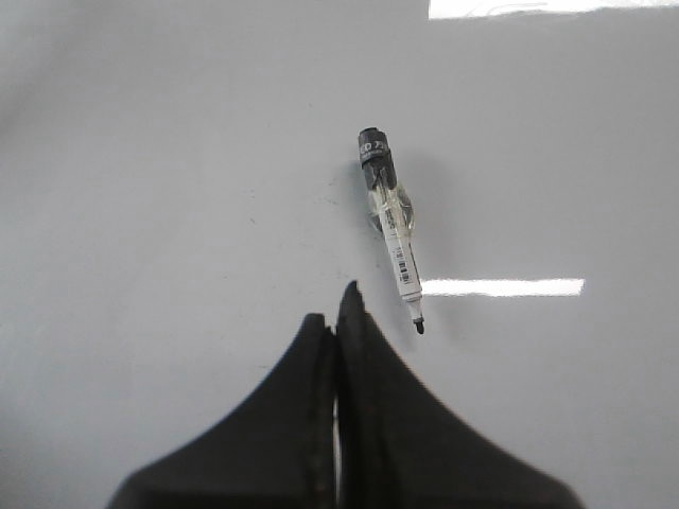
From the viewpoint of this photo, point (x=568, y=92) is 14.4in away.
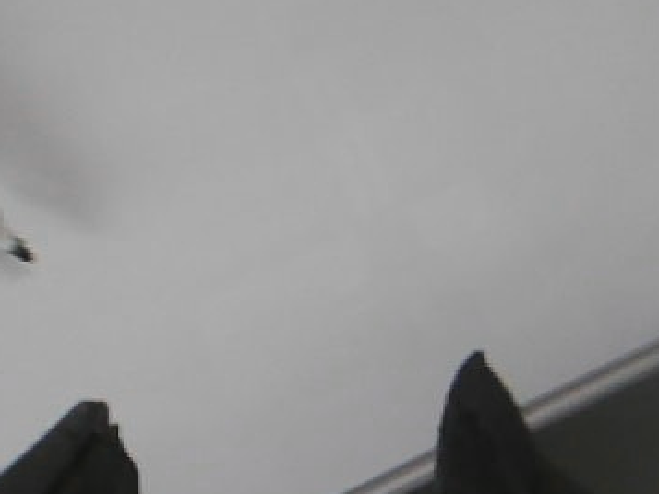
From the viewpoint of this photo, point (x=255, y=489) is 16.6in away.
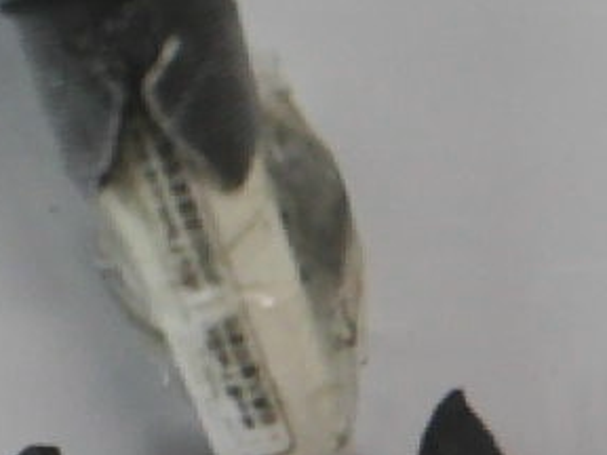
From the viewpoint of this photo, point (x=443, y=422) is 4.7in away.
